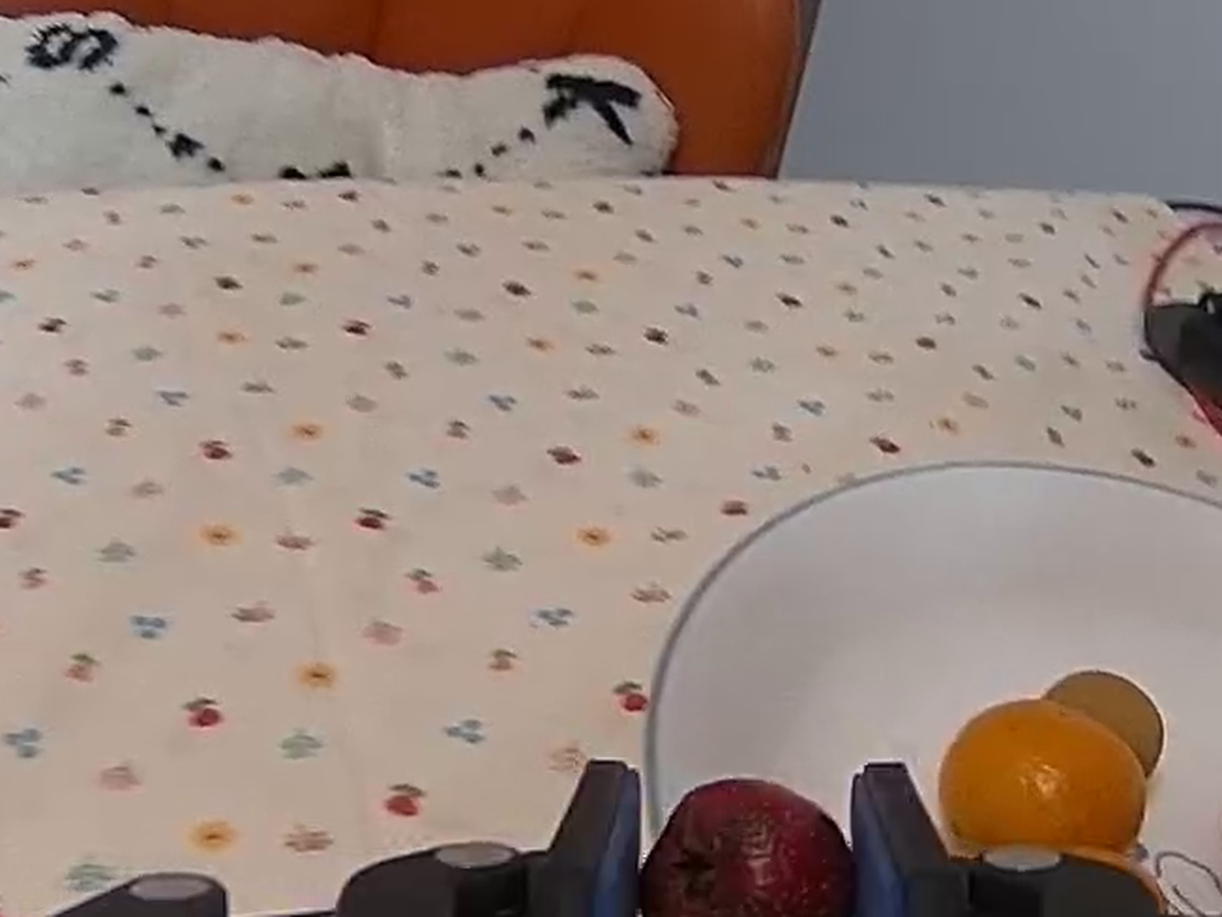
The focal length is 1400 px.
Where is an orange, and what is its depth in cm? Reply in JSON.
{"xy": [1044, 775], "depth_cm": 24.0}
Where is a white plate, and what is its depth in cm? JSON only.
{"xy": [960, 527], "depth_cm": 30.7}
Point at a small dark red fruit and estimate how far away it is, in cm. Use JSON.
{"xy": [748, 878], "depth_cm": 14.1}
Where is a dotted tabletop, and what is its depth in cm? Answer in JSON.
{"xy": [23, 527], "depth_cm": 28.8}
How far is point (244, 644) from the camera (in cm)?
27.7
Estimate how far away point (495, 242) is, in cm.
44.5
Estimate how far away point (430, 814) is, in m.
0.251
